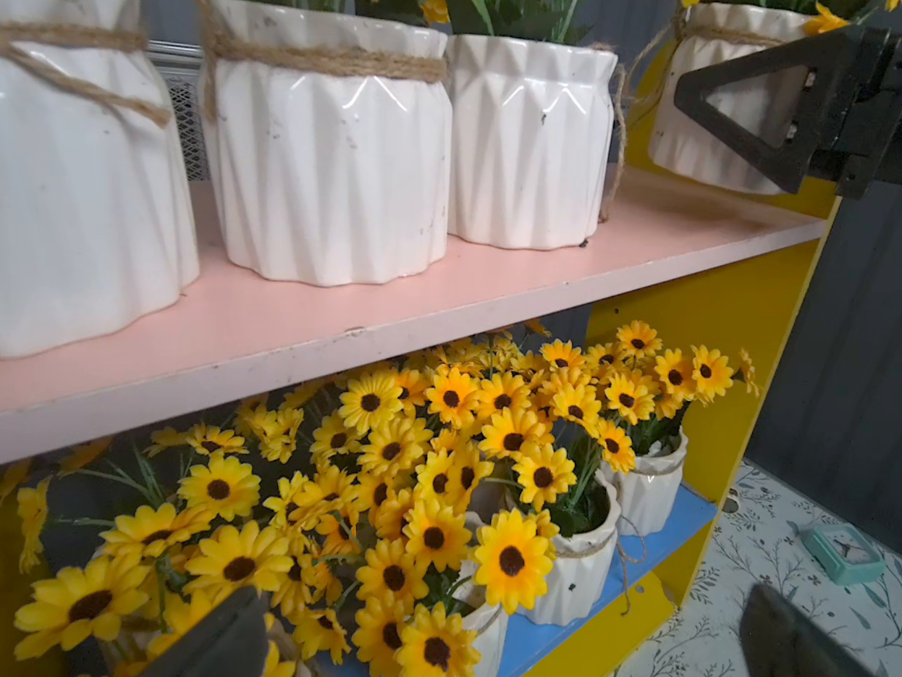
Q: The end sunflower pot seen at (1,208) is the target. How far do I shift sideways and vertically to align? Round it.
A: 11 cm to the left, 6 cm up
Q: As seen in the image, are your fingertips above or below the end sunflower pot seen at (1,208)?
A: below
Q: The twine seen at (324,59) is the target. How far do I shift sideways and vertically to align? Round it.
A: 5 cm to the left, 9 cm up
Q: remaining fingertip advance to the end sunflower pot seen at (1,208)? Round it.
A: 4 cm
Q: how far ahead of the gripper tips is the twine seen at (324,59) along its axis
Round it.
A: 10 cm
